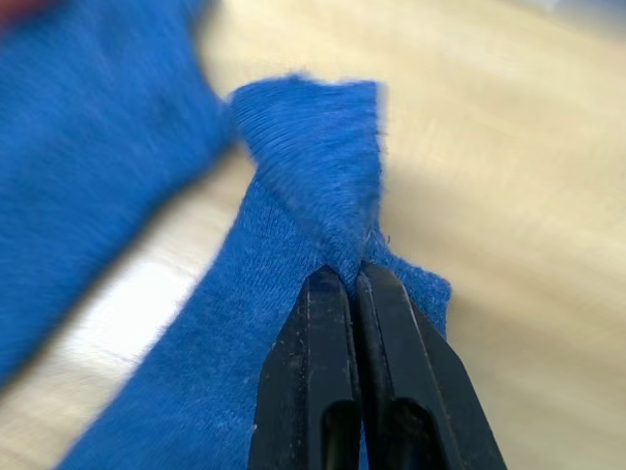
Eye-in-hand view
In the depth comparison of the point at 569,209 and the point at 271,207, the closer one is the point at 271,207.
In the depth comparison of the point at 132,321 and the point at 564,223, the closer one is the point at 132,321.
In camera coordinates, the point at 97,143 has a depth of one hundred thirty-seven millimetres.
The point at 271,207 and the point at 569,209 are one hundred eighteen millimetres apart.
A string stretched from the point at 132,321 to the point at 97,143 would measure sixty-three millimetres.
